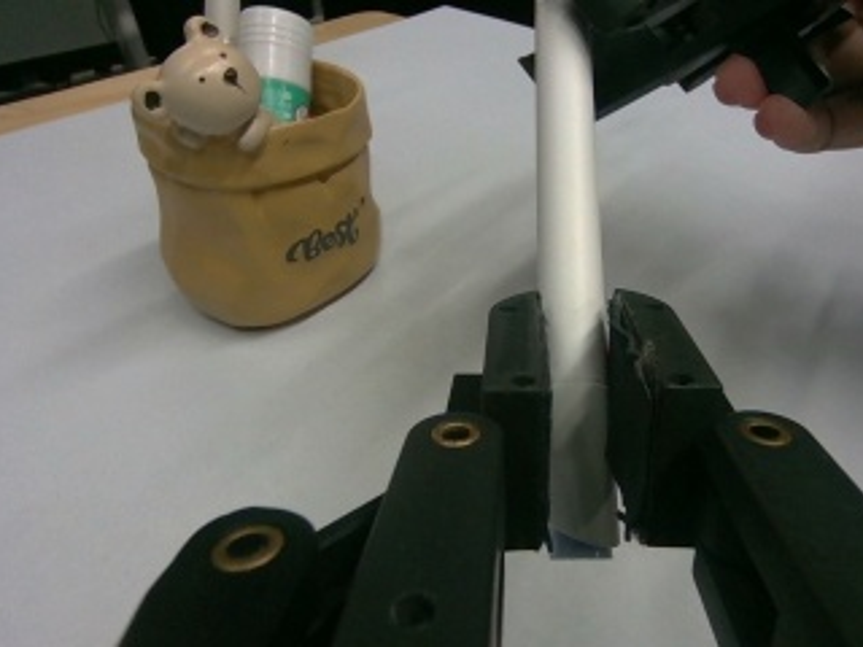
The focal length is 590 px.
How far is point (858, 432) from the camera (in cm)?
21.0
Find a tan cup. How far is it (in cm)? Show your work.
Position in the image: (268, 211)
Opposite edges: (161, 222), (369, 177)
Apparent size = √((369 - 161)² + (222 - 177)²) = 213 px
True size ≈ 7.4 cm
Depth = focal length × true size / apparent size = 590 × 7.4 / 213 = 20.5 cm
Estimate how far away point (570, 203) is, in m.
0.097
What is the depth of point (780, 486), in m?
0.061
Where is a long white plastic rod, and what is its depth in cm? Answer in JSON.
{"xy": [581, 521], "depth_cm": 8.4}
